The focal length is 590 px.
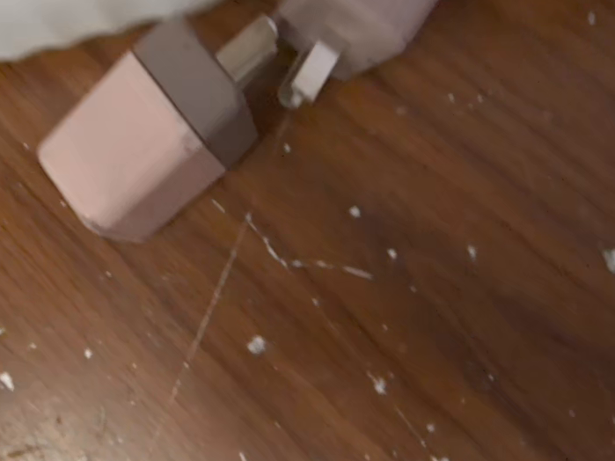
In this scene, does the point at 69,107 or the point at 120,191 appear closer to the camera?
the point at 120,191

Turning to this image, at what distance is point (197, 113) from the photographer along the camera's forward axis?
0.127m

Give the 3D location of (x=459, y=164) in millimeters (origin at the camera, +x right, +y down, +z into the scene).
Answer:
(37, -16, 166)

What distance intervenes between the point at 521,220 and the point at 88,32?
12.2 centimetres

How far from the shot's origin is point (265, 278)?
162mm

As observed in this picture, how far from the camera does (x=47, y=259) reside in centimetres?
16.1

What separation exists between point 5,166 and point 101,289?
0.151 feet

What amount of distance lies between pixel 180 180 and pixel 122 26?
5.1 centimetres

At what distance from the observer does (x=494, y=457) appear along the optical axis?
0.161m

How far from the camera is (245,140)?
0.150m

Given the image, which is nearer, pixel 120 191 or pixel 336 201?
pixel 120 191

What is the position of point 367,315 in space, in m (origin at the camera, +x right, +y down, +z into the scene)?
(0.014, 0.021, 0.162)

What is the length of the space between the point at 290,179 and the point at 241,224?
1.7 centimetres

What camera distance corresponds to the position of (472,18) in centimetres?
16.9

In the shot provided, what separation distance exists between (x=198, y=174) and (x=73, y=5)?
0.048 meters

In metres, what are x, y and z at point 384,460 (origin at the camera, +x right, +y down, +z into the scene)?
(0.018, 0.055, 0.160)

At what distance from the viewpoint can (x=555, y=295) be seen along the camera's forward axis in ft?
0.539

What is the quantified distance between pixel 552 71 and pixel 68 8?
12.2cm

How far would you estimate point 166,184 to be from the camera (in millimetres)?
132

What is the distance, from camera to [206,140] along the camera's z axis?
0.422 ft
